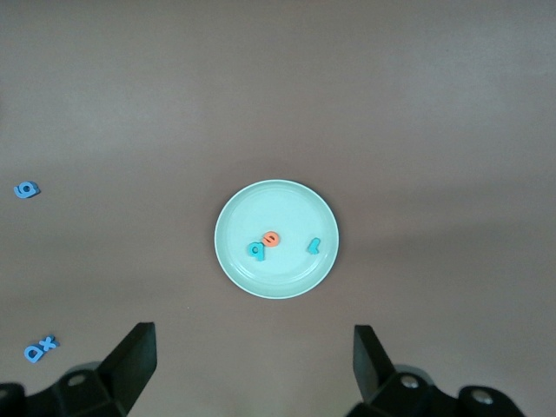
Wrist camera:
Operator: Is the blue plate @ (284, 208) within 11 millimetres of the gripper's line of approach? Answer yes or no.
Robot: No.
Operator: Measured only along the gripper's pointing direction, how far away from the fingertips is the blue plate @ (284, 208)? A rough figure will do.
Robot: Approximately 388 millimetres.
